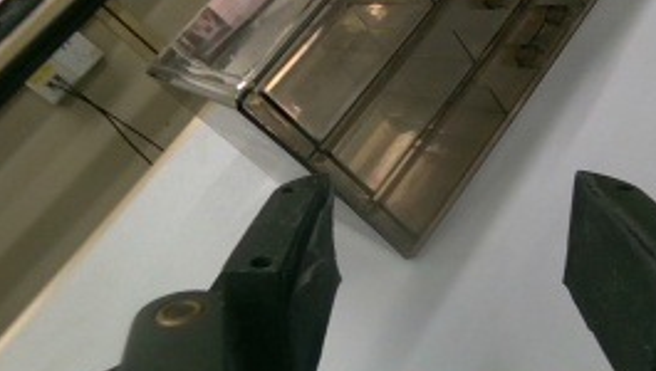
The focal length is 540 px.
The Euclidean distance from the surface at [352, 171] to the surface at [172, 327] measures 0.15 meters.
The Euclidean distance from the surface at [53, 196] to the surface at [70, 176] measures 0.06 meters.
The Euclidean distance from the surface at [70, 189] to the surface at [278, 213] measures 1.30 meters.
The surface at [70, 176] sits 1.26 meters from the camera.
